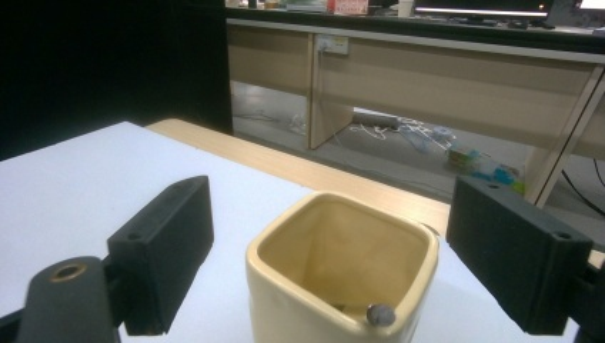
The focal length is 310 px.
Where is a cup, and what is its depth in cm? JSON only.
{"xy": [336, 285], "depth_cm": 22.5}
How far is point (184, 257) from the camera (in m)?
0.08
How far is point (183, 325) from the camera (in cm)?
23.9
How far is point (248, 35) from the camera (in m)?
1.70
